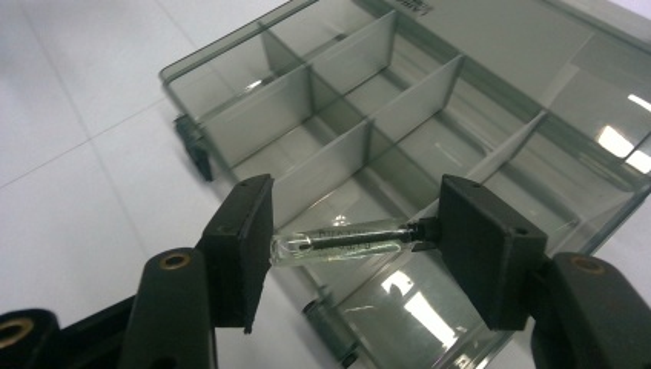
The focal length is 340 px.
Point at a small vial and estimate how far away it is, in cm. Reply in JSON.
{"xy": [360, 240], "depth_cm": 8.7}
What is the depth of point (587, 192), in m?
0.171
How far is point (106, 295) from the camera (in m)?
0.166
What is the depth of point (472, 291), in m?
0.076
